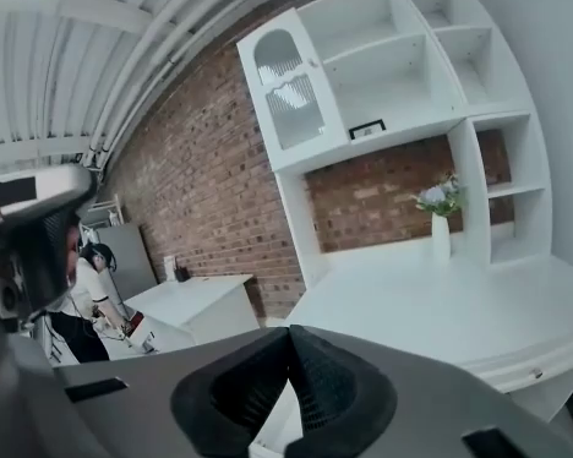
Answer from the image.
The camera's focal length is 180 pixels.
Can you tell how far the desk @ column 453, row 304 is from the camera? 15.6 inches
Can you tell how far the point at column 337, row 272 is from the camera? 33.3 inches
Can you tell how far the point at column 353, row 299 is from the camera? 24.1 inches
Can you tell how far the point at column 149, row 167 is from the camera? 64.1 inches
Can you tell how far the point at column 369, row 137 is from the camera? 20.8 inches
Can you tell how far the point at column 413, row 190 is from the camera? 29.4 inches
